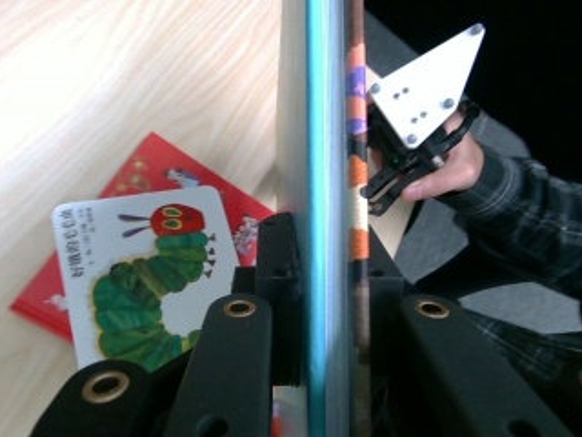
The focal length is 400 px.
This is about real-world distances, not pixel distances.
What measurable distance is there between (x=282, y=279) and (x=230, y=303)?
0.038ft

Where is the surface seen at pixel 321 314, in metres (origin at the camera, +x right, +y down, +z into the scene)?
(0.005, 0.016, 0.068)

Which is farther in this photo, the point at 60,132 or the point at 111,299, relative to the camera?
the point at 60,132

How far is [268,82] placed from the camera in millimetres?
430

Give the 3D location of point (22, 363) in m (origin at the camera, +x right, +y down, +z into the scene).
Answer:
(-0.182, 0.098, 0.257)

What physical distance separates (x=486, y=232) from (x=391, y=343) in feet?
1.316

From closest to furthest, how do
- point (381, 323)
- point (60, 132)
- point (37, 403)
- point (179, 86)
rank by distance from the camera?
point (381, 323) → point (37, 403) → point (60, 132) → point (179, 86)

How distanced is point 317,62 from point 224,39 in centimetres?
39.6

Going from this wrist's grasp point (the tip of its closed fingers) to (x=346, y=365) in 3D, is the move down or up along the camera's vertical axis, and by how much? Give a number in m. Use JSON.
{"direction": "down", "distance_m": 0.018}

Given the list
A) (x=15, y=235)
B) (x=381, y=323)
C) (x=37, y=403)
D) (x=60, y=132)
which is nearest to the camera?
(x=381, y=323)

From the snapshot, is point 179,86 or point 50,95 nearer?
point 50,95

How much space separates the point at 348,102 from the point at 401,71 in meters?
0.238

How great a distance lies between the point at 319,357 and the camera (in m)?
0.067

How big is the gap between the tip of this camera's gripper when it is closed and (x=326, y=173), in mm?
45

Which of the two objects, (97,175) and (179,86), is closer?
(97,175)

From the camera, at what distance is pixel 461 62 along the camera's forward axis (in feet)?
0.912

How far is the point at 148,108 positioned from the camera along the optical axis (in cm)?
35.8

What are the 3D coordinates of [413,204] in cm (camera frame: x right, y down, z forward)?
(14.3, -1.6, 46.8)

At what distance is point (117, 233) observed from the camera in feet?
0.946

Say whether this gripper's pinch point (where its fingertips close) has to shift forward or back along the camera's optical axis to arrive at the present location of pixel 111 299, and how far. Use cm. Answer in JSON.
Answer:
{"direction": "forward", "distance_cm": 16.1}

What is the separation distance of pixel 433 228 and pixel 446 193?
1122 mm

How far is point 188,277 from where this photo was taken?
301 millimetres

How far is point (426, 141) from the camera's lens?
306mm

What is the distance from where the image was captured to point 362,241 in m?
0.068

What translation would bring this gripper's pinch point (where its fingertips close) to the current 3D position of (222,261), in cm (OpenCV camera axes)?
(-6.1, 2.8, 20.4)

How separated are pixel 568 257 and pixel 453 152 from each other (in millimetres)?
193

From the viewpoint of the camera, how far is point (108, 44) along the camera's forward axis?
1.187 ft
